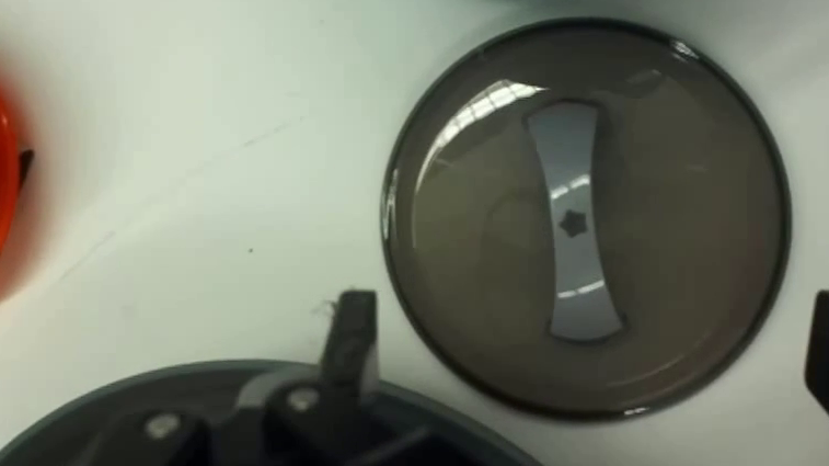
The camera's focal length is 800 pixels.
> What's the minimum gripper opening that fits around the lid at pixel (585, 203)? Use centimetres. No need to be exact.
11 centimetres
